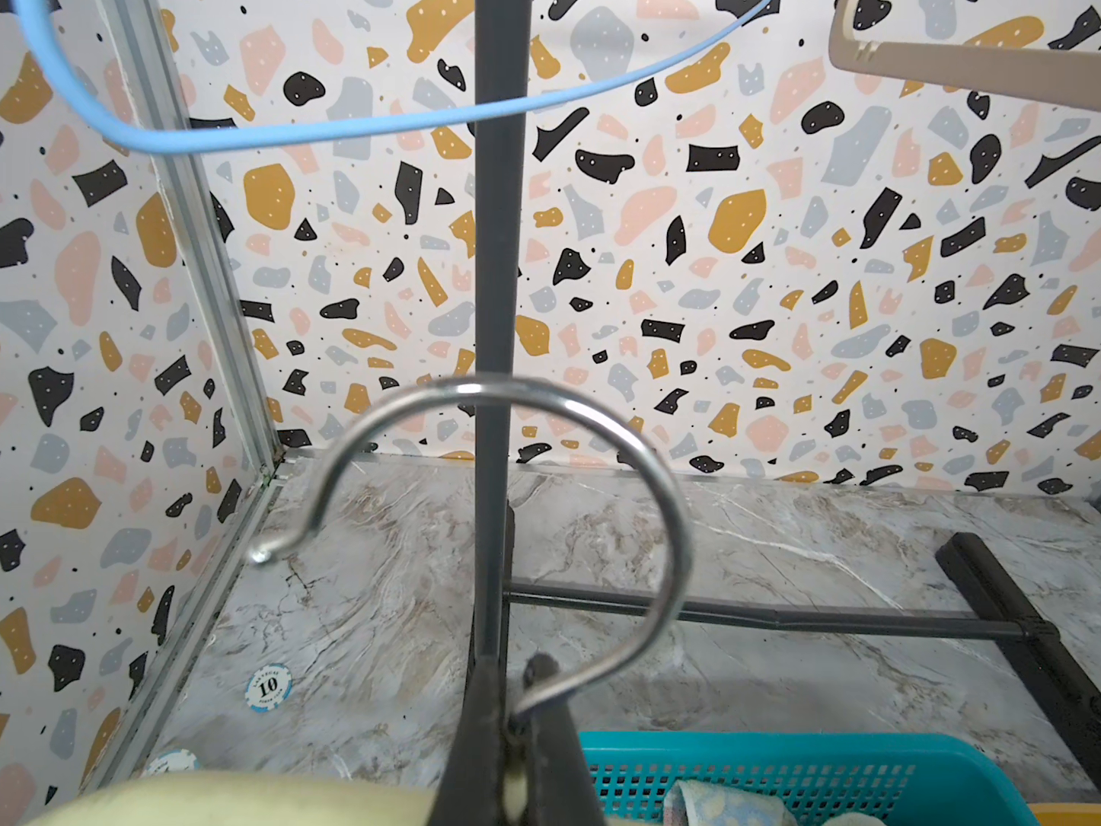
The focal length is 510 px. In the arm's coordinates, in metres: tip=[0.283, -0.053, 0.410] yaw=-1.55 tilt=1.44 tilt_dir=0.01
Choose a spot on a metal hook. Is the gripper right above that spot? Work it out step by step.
Metal hook: pixel (479, 389)
Going straight down, the gripper lands: below the picture
Offset right in the picture ~ -0.009 m
Offset up in the picture ~ -0.001 m
Picture right, in the arm's axes = (cos(yaw), sin(yaw)) = (cos(-1.55), sin(-1.55)) = (0.021, -1.000)
Picture up, in the arm's axes = (-sin(yaw), cos(yaw)) = (1.000, 0.021)
Move = offset right * picture right + offset up * picture up = -0.009 * (0.021, -1.000) + (-0.001) * (1.000, 0.021) = (-0.001, 0.009) m
New position = tip + move = (0.283, -0.053) + (-0.001, 0.009) = (0.282, -0.044) m
Distance to move = sqrt((-0.001)**2 + 0.009**2) = 0.009 m
Lined up (within 0.02 m)? 0.009 < 0.02, so yes
